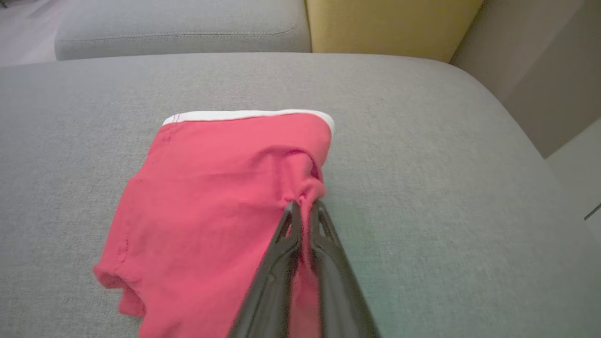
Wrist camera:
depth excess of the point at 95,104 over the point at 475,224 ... 7.9 cm
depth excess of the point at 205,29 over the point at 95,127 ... 16.1 cm
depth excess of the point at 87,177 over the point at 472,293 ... 5.0 cm
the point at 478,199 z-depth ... 24.4 cm
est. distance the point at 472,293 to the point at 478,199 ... 10.3 cm
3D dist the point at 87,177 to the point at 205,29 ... 36.2 cm
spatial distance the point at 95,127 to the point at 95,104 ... 5.0 cm
